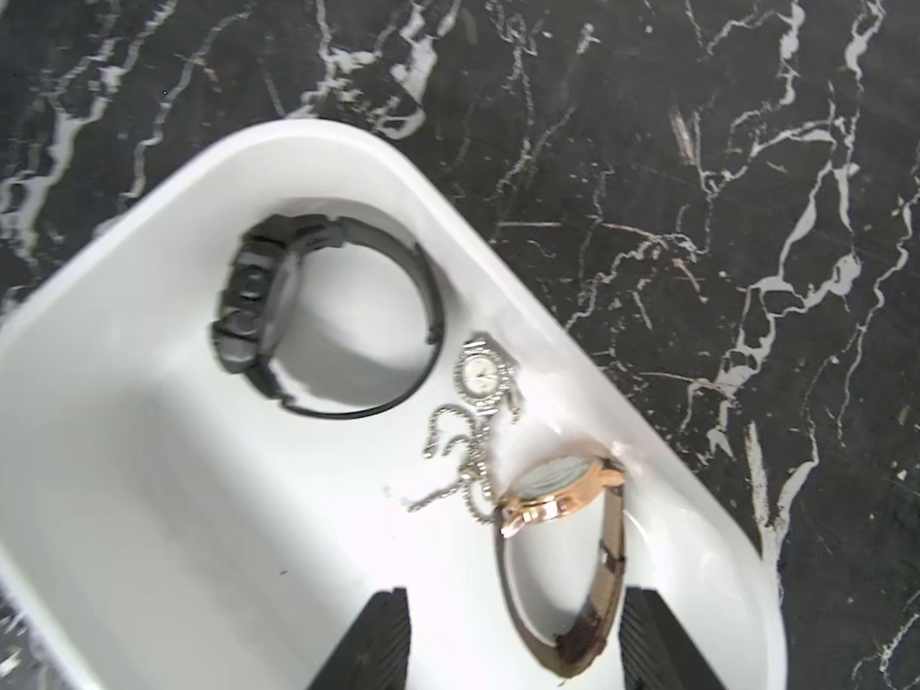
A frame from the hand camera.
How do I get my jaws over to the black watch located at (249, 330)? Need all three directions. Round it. 0.09 m left, then 0.00 m up, then 0.10 m forward
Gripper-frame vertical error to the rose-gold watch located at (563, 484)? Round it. 0.05 m down
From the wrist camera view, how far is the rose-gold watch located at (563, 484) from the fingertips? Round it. approx. 0.10 m
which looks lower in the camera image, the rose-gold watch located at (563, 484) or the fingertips the fingertips
